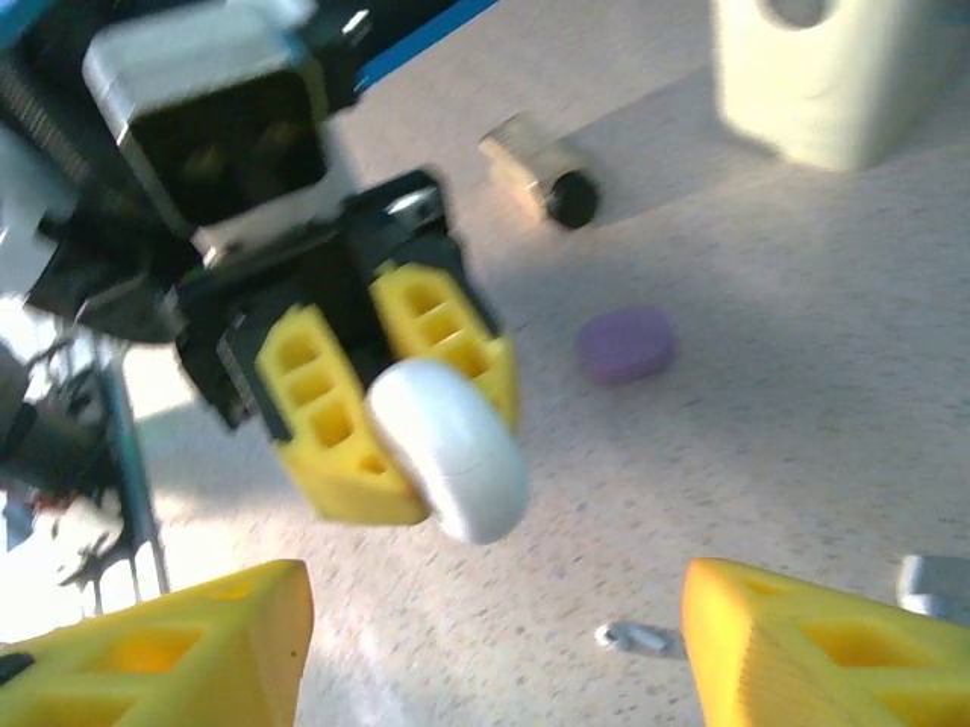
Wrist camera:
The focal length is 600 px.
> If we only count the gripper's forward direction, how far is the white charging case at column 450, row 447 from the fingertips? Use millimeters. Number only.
39
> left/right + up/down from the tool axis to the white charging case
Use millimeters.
9 left; 1 up
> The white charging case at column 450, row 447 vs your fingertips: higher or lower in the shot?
higher
